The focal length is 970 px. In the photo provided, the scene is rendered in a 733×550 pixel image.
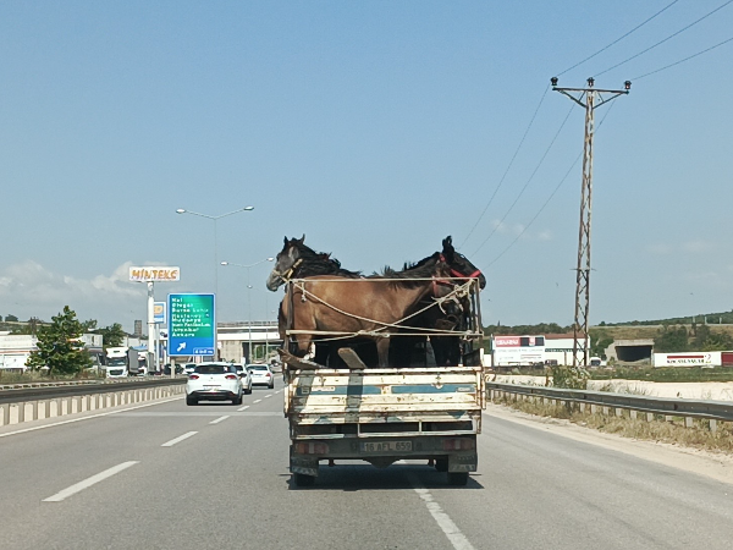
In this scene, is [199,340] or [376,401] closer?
[376,401]

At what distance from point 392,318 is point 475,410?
152 centimetres

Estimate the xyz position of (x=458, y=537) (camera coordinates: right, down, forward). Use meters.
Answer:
(0.76, 2.17, 8.05)

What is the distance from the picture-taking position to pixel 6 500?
409 inches

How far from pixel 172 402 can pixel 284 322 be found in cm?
3018

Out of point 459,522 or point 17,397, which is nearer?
point 459,522

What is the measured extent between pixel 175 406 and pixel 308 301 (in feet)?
85.9

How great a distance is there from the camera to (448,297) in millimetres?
11455

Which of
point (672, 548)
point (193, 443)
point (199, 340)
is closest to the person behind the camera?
point (672, 548)

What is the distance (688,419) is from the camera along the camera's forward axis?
19.1m

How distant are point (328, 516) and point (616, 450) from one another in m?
9.62

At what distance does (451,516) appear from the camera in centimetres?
918

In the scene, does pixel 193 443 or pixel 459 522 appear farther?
pixel 193 443

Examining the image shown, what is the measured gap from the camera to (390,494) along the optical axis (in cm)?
1080

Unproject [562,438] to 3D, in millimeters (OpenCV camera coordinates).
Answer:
(4135, 3442, 20399)

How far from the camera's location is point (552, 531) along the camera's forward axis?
8380mm

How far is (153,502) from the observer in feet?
33.1

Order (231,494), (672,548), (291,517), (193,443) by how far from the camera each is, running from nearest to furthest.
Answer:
(672,548) < (291,517) < (231,494) < (193,443)

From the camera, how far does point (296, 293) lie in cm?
1131

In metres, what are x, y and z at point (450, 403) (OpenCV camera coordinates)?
(0.93, 1.43, 10.77)

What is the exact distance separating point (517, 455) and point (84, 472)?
6.77m

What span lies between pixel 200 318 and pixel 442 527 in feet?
163

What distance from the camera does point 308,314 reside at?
11.3m
